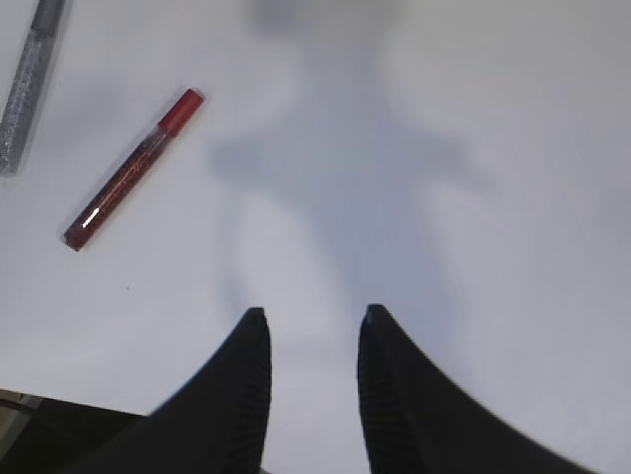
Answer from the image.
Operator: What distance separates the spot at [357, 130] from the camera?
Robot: Its depth is about 12.9 inches.
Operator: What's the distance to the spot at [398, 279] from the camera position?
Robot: Close to 12.7 inches.
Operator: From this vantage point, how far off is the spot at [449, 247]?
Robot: The camera is 12.8 inches from the spot at [449, 247].
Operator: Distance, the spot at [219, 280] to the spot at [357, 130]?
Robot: I'd say 5.4 inches.
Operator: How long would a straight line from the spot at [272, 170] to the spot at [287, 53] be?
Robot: About 3.1 inches.
